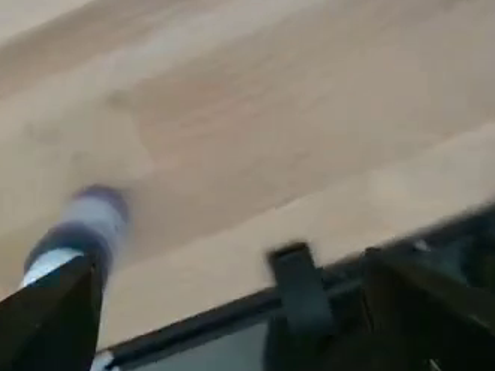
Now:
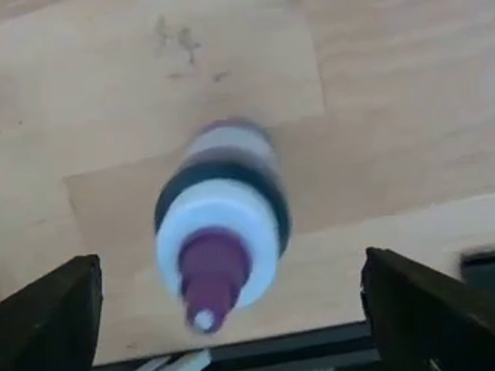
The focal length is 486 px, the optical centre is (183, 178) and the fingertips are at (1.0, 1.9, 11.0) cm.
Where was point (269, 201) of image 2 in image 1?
[125, 239]
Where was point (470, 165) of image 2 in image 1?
[257, 192]
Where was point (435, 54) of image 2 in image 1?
[221, 121]
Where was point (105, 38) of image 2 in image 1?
out of view
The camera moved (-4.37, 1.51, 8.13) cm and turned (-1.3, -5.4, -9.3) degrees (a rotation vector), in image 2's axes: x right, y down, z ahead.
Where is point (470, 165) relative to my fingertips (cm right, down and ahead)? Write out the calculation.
In image 1: (257, 192)
Lens distortion: small
Corrected for the turn = (257, 192) rotated by (1.3, 5.4, 9.3) degrees = (302, 197)
Parallax in x = 302 - 470 = -168 px
Pixels from centre = 302 - 183 = 119 px
Depth = (focal length · move right - pixels from centre · move ahead) / parallax = (486 · (-4.37) - 119 · 8.13) / (-168) = (-2123.82 - 967.47) / (-168) = -3091.29 / (-168) = 18.4 cm
Right of the camera = (x - centre x) · depth / focal length = (470 - 183) · 18.4 / 486 = 10.9 cm
Down from the camera = (y - centre y) · depth / focal length = (165 - 178) · 18.4 / 486 = -0.5 cm
From the fingertips = (right, down, depth) - fingertips = (10.9, -0.5, 18.4) - (1.0, 1.9, 11.0) = (9.9, -2.4, 7.4) cm
Is that point where the fingertips would close? no
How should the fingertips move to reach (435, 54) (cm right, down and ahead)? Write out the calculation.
In image 1: (221, 121)
Lens distortion: small
Corrected for the turn = (221, 121) rotated by (1.3, 5.4, 9.3) degrees = (277, 120)
Parallax in x = 277 - 435 = -158 px
Pixels from centre = 277 - 183 = 94 px
Depth = (focal length · move right - pixels from centre · move ahead) / parallax = (486 · (-4.37) - 94 · 8.13) / (-158) = (-2123.82 - 764.22) / (-158) = -2888.04 / (-158) = 18.3 cm
Right of the camera = (x - centre x) · depth / focal length = (435 - 183) · 18.3 / 486 = 9.5 cm
Down from the camera = (y - centre y) · depth / focal length = (54 - 178) · 18.3 / 486 = -4.7 cm
From the fingertips = (right, down, depth) - fingertips = (9.5, -4.7, 18.3) - (1.0, 1.9, 11.0) = (8.5, -6.6, 7.3) cm
Is that point where the fingertips would close? no
